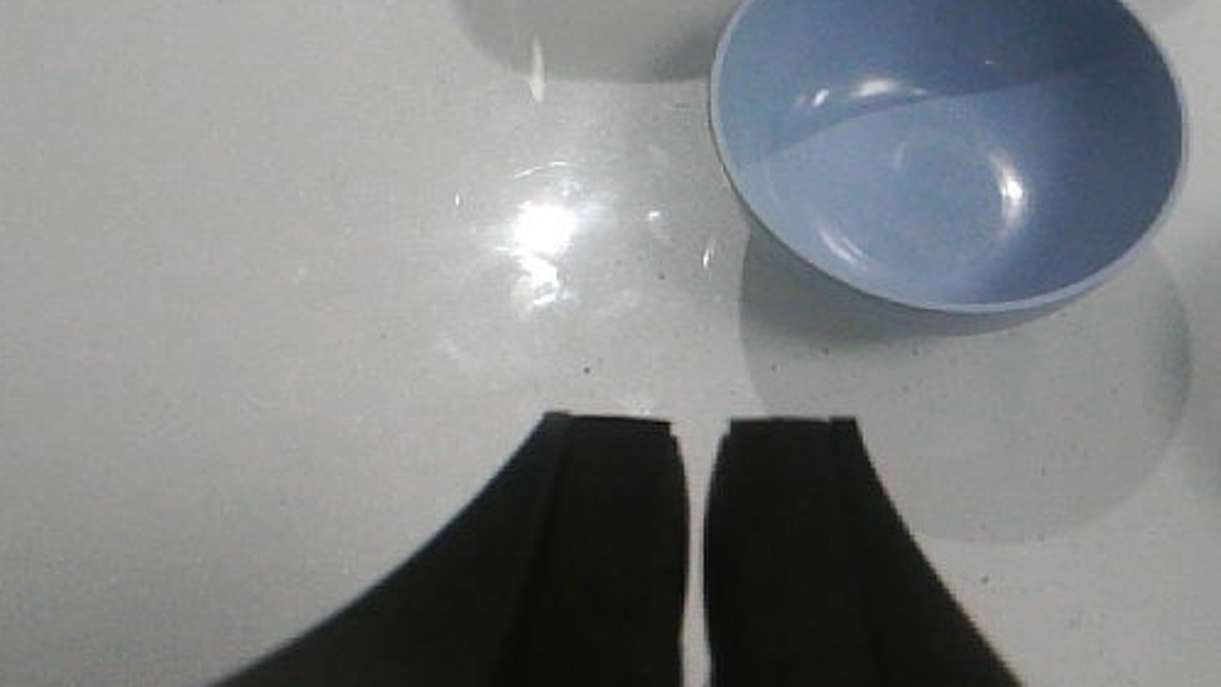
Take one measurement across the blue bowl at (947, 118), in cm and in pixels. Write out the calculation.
Actual size ≈ 13.1 cm
Edges: (720, 51), (1175, 188)
Size in the image = √((1175 − 720)² + (188 − 51)²) = 475 px
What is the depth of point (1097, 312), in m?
0.373
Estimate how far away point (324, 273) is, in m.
0.375
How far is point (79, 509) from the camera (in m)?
0.336
